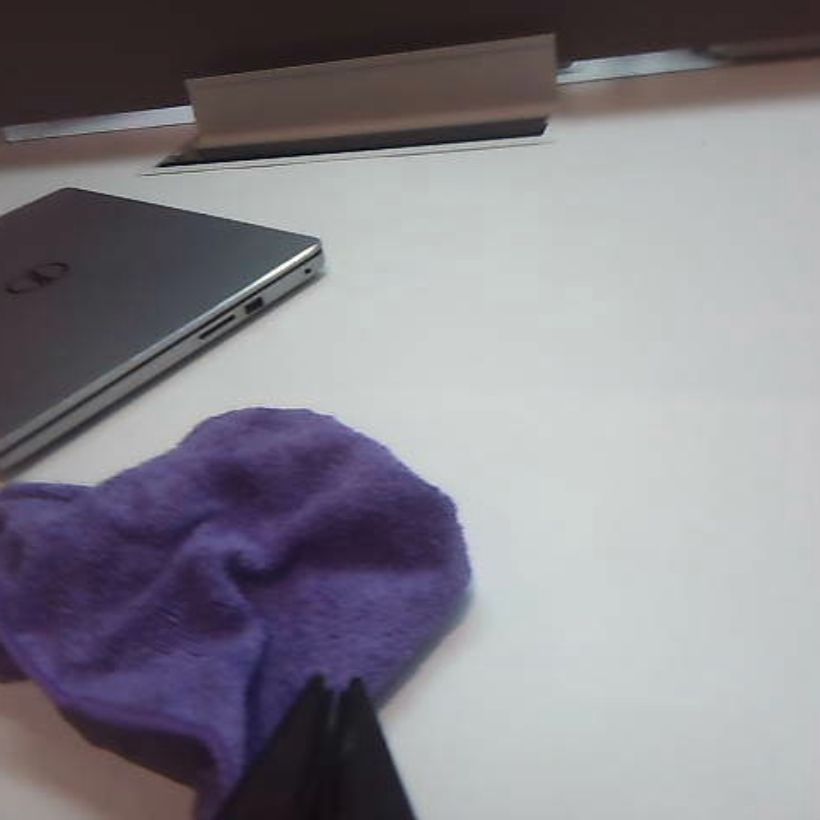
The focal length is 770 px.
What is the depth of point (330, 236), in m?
0.541
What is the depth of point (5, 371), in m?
0.419
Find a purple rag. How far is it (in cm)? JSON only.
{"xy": [222, 583], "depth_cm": 24.3}
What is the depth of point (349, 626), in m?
0.235
